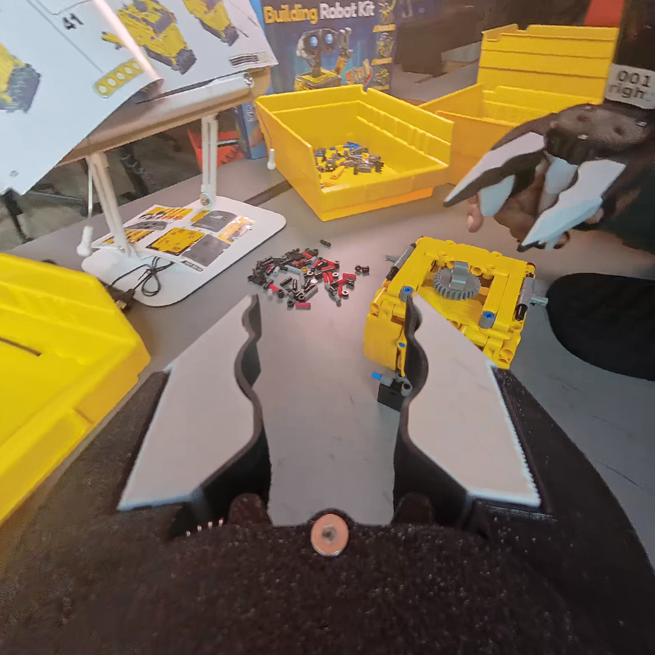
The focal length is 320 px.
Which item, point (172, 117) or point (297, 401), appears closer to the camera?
point (297, 401)

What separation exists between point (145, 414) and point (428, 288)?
7.05 inches

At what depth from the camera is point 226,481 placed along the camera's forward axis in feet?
0.214

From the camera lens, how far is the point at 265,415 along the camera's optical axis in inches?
10.24

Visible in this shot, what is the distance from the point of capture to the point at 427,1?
33.11 inches

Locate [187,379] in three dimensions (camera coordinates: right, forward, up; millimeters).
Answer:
(-37, 89, -14)

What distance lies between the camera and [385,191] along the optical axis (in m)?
0.446

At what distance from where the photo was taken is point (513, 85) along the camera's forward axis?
0.626 metres

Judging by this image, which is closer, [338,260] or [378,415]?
[378,415]

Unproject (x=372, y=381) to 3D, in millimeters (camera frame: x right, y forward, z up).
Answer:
(40, 277, -47)

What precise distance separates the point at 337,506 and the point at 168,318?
24.9 cm

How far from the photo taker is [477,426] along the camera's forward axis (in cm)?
7.4

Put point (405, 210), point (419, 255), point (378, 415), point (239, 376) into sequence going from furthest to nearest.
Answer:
point (405, 210), point (378, 415), point (419, 255), point (239, 376)

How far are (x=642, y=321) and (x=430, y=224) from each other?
0.261 metres

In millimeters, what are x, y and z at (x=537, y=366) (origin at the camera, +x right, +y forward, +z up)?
(187, 279, -35)

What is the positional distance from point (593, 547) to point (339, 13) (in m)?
0.750

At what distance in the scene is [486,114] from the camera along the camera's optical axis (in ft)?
1.993

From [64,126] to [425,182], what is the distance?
0.404m

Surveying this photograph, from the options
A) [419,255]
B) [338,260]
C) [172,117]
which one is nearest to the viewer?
[419,255]

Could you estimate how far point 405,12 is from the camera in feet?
2.403

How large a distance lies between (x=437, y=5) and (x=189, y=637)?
1302 millimetres

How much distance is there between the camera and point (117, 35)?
23.7cm

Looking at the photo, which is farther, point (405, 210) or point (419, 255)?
point (405, 210)
